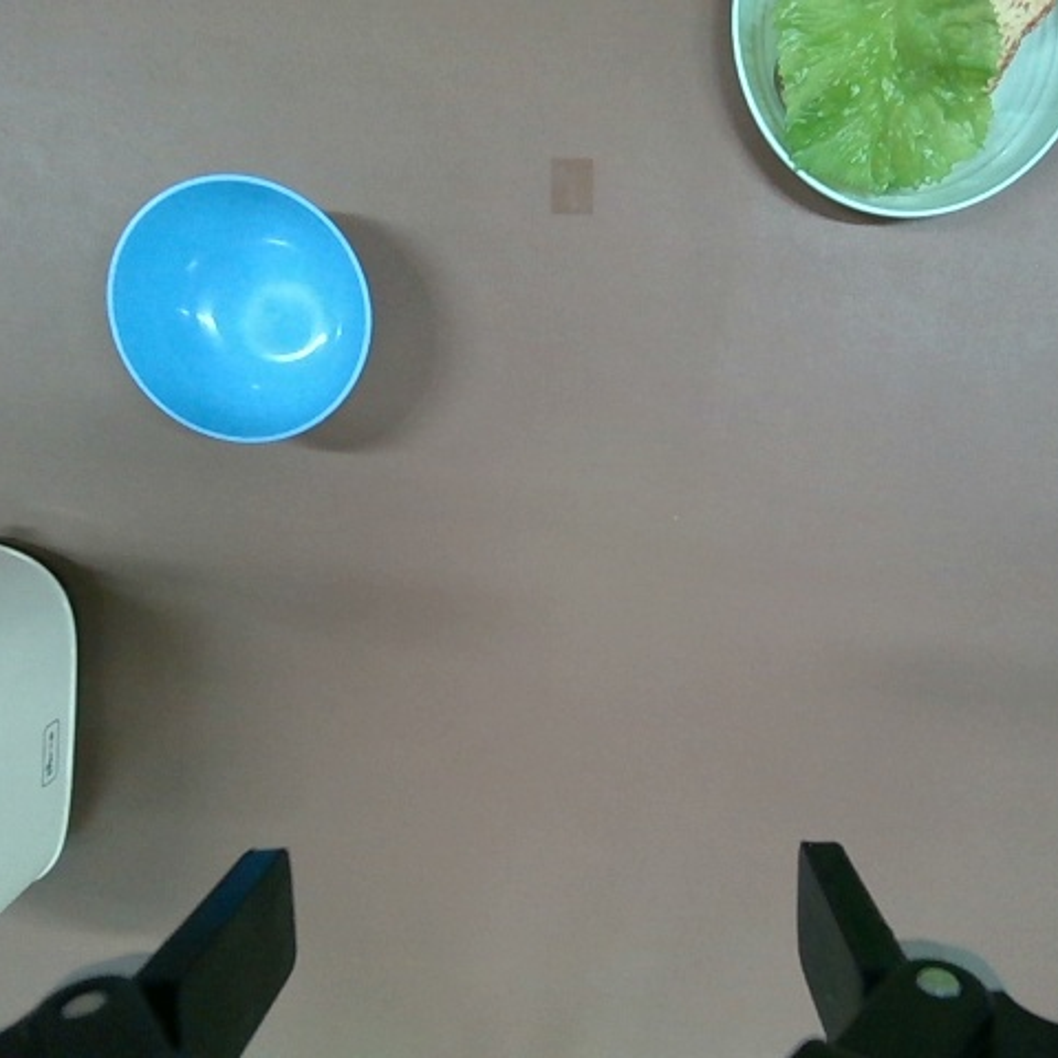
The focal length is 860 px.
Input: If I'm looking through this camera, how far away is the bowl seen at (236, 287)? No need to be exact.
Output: 48 centimeters
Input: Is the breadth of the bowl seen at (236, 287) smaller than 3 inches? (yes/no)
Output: no
